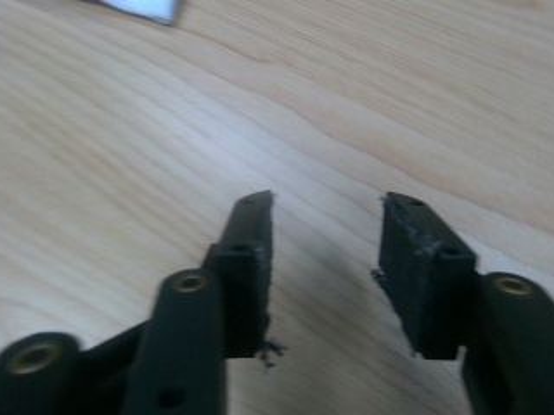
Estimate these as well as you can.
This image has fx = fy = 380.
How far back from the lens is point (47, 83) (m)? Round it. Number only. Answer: 0.16
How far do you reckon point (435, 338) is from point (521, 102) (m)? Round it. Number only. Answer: 0.12
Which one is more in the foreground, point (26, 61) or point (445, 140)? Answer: point (445, 140)
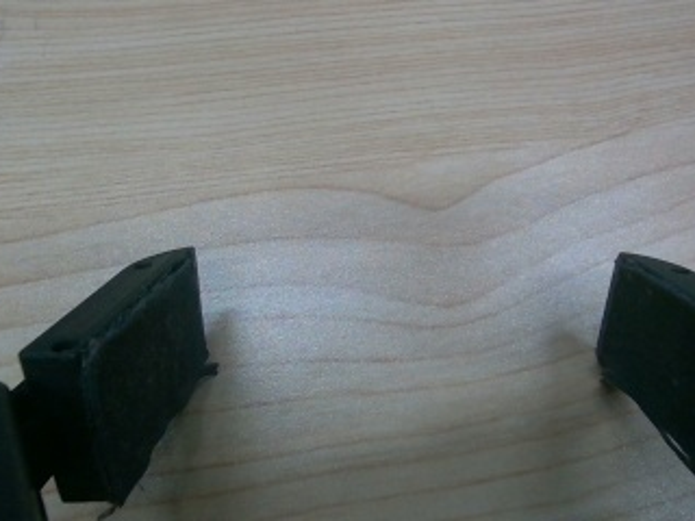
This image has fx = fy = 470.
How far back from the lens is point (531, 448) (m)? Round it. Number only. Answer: 0.09
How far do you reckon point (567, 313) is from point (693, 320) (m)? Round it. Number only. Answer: 0.04
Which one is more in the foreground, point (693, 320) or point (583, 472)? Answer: point (693, 320)
